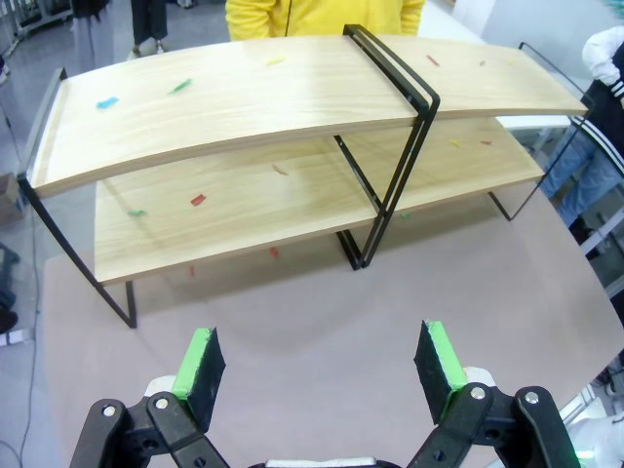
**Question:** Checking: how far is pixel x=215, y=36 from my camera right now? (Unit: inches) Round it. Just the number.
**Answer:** 90

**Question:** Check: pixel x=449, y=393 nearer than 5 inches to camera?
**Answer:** Yes.

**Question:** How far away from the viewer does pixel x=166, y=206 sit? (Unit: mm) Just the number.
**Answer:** 475

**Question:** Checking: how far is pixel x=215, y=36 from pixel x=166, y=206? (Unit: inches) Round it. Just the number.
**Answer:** 93

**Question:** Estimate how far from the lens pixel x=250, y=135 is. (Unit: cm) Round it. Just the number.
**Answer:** 31

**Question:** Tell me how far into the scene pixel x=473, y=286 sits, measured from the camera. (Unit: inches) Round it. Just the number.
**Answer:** 25

